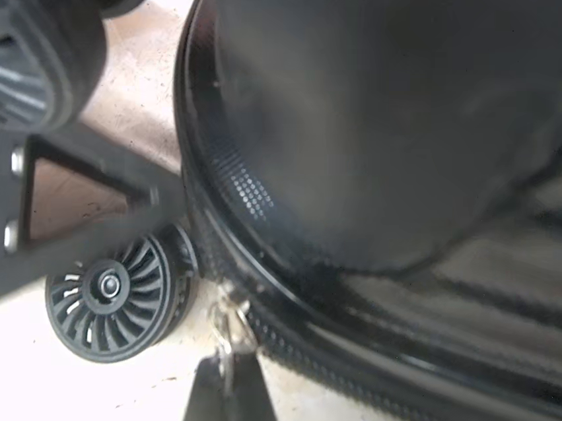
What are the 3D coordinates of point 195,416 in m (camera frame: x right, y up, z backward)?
(-0.016, -0.034, -0.084)

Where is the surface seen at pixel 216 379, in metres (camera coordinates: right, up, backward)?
(-0.013, -0.030, -0.092)

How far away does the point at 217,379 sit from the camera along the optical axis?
9.1cm

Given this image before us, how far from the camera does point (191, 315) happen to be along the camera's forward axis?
21.4 cm

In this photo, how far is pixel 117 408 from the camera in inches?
7.72

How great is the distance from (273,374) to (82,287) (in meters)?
0.092

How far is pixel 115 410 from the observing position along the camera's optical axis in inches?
7.71

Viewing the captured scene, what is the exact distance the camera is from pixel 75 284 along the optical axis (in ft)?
0.628

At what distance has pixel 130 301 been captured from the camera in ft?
0.635

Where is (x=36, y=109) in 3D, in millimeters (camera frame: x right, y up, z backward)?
(-45, 17, -74)

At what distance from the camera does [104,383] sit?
0.652 feet

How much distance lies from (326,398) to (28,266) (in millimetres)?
136

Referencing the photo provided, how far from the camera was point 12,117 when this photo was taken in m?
0.076

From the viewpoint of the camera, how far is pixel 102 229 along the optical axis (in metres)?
0.153

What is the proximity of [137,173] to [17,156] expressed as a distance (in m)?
0.044
